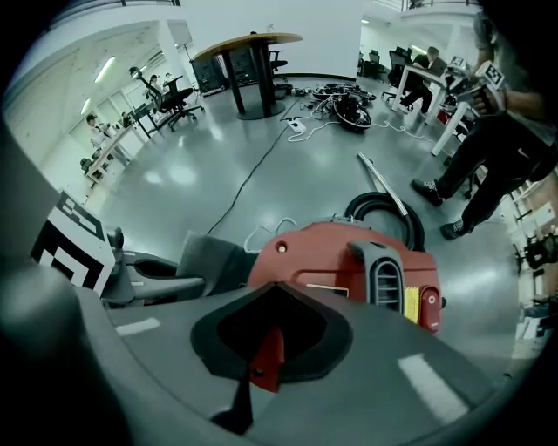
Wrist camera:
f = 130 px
black hose pixel	[384, 210]
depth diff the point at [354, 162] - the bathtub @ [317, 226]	No bathtub in this image
metal wand position in the image	[379, 180]
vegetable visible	NO
